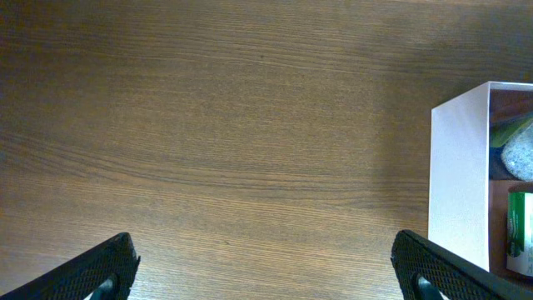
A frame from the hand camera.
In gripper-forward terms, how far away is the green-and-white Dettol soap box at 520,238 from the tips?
about 153 mm
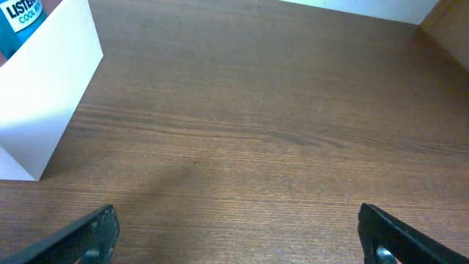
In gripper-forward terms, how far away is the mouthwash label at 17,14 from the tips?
about 157 mm
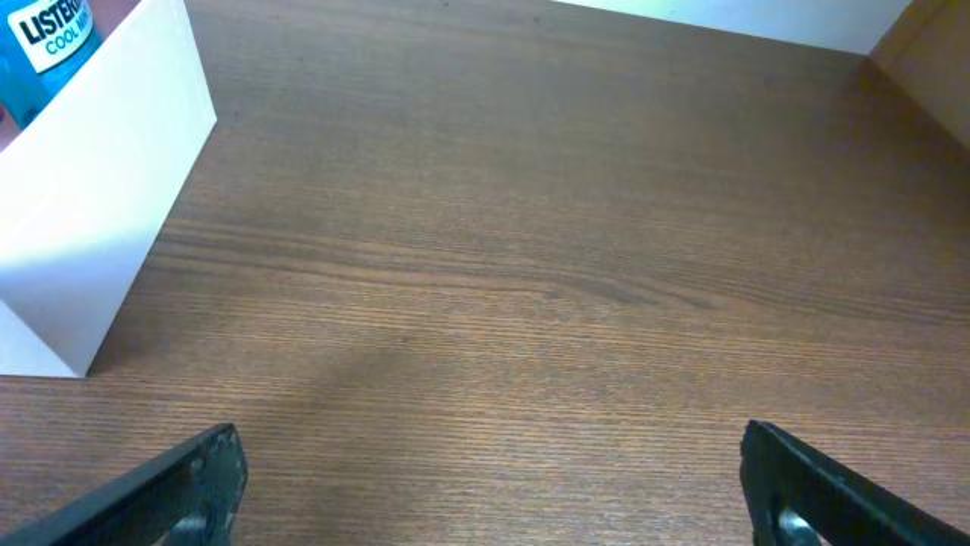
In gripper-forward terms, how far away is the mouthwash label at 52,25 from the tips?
about 162 mm
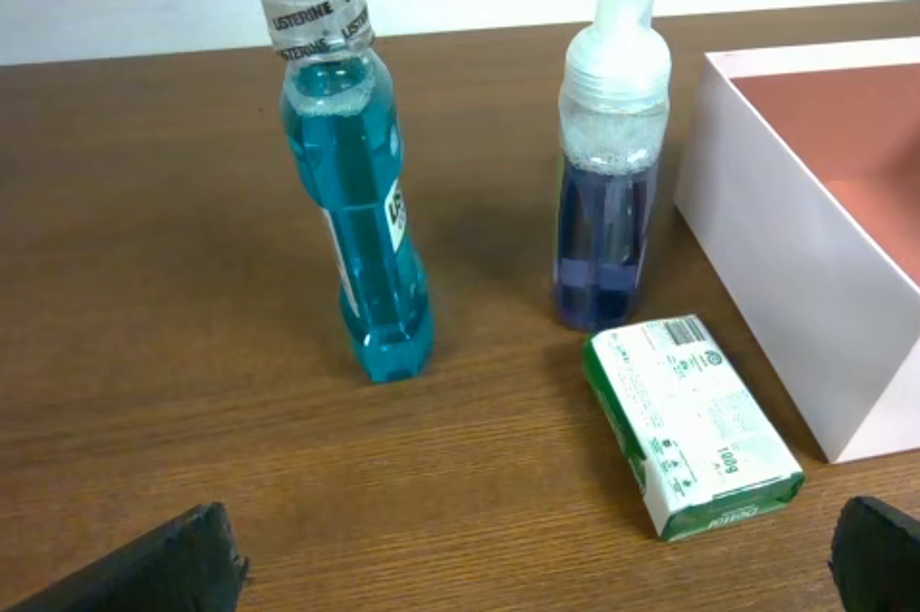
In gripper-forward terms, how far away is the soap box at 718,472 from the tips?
about 108 mm
